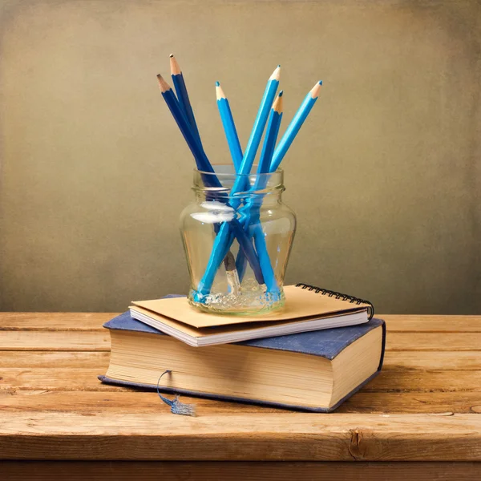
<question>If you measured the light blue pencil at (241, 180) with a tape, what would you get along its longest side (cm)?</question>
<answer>17</answer>
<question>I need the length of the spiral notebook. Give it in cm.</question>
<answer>17</answer>
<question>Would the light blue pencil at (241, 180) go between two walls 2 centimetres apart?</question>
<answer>Yes</answer>
